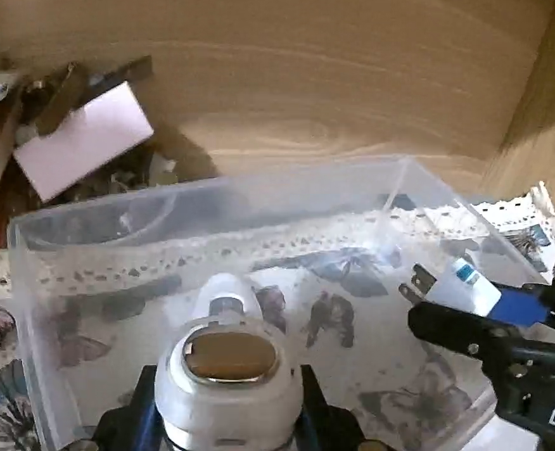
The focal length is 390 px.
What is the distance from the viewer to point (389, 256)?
0.979 ft

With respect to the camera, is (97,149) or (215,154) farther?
(215,154)

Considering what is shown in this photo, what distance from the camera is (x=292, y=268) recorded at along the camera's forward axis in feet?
0.86

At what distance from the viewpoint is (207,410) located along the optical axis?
0.08 meters

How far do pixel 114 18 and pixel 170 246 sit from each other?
0.15 meters

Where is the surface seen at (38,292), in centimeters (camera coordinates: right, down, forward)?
(-12.1, 3.1, 16.9)

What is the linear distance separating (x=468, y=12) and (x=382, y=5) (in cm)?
10.5

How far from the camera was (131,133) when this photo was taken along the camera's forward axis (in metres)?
0.19

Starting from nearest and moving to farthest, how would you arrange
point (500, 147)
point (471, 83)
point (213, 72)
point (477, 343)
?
point (477, 343) < point (213, 72) < point (471, 83) < point (500, 147)

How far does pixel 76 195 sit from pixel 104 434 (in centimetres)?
15.7

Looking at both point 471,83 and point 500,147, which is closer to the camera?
point 471,83

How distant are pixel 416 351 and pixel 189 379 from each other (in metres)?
0.18

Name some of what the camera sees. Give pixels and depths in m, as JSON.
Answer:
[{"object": "white gadget", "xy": [229, 382], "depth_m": 0.089}]

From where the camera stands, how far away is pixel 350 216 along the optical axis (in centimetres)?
29.3

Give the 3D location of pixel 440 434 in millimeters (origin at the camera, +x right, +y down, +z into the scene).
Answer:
(96, 113, 184)

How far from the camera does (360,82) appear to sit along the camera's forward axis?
0.32m

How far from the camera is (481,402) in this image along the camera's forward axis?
20.7cm

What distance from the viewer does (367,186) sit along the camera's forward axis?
10.49 inches
